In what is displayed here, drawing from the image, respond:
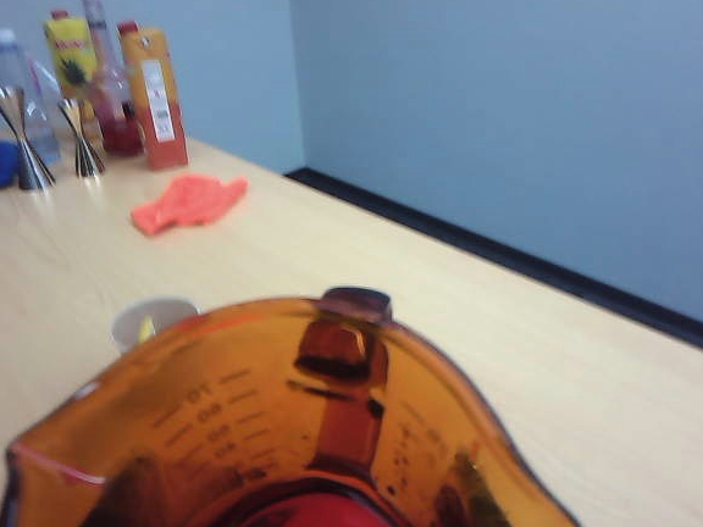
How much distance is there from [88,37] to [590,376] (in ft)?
3.534

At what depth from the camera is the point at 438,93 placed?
1.955 m

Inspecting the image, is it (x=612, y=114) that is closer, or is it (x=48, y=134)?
(x=48, y=134)

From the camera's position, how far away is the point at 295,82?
2617 mm

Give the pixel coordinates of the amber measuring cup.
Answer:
(289, 439)

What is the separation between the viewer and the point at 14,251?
0.779m

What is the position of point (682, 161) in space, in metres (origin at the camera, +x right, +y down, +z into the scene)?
(0.872, -0.268, 1.456)

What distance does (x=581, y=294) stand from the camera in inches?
71.13

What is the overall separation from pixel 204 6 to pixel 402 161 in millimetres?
993

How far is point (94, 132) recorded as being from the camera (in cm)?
106.3

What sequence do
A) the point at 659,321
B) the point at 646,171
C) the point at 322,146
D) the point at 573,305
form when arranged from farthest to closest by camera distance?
the point at 322,146 > the point at 659,321 > the point at 646,171 > the point at 573,305

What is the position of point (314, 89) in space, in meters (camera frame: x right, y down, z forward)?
(-0.170, -0.793, 2.520)

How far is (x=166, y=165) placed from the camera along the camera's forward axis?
1011mm

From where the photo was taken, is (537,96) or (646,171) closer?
(646,171)

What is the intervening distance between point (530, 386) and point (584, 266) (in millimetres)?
1421

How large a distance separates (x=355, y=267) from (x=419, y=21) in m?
1.468

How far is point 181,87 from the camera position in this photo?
2.243 metres

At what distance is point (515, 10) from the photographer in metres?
1.614
